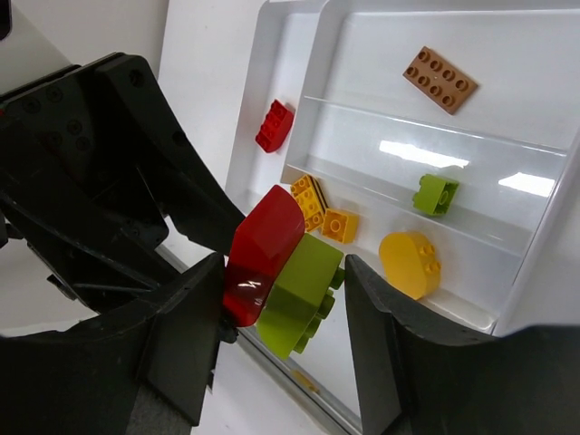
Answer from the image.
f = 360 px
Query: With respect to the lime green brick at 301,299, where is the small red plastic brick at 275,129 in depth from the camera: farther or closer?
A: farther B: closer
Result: A
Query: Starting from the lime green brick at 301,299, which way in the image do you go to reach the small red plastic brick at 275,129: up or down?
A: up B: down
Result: A
